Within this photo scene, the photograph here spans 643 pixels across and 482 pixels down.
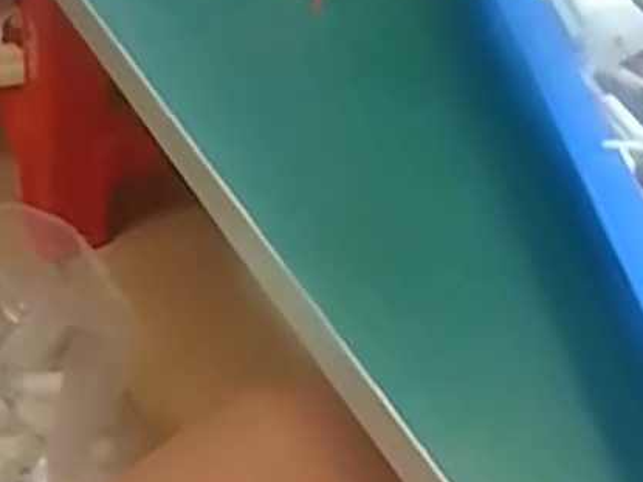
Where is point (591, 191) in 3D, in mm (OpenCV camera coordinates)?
(76, -15, 317)

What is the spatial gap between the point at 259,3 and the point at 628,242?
0.157 meters

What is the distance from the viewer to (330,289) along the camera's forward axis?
35.0 centimetres

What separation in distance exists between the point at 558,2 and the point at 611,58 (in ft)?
0.085

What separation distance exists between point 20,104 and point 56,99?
5.3 cm

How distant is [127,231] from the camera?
1.229 meters

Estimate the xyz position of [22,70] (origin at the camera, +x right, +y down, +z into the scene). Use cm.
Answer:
(-32.0, -18.2, 112.2)

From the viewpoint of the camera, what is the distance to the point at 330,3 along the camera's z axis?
388 millimetres

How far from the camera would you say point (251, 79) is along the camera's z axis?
1.246 ft

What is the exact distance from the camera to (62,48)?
1.091 meters

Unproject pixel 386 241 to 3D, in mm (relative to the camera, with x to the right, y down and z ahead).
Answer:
(20, 0, 346)

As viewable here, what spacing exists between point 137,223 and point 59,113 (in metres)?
0.157

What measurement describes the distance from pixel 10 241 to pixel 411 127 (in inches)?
15.96

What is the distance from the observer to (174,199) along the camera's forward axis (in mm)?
1200

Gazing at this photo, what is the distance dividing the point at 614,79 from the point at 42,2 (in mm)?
816

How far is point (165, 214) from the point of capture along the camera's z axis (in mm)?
1216

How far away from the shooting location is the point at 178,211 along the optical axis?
3.986ft

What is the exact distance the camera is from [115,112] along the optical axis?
111.8cm
